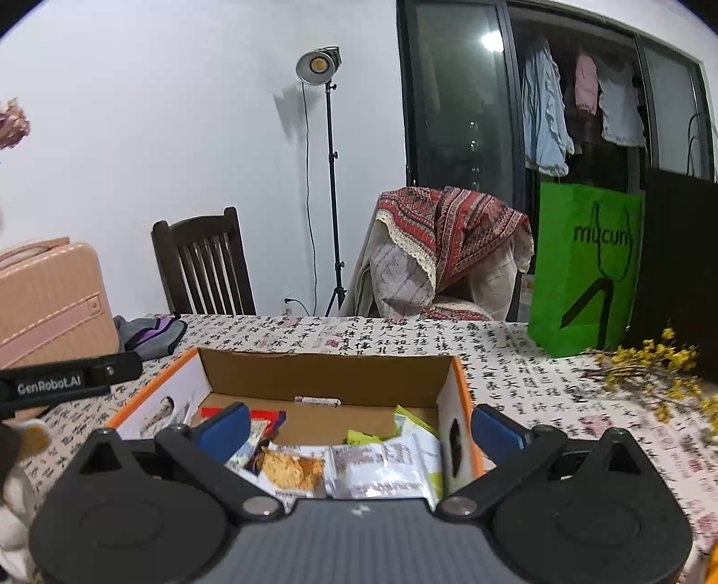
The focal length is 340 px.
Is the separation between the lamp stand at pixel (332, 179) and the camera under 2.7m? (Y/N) Y
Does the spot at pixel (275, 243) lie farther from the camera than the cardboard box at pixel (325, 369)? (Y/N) Y
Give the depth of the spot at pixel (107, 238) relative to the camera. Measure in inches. 25.3in
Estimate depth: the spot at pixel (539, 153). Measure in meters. 2.080m
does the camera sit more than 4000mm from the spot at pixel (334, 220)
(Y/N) N
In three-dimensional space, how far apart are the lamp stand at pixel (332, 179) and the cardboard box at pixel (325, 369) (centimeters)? 143.8cm
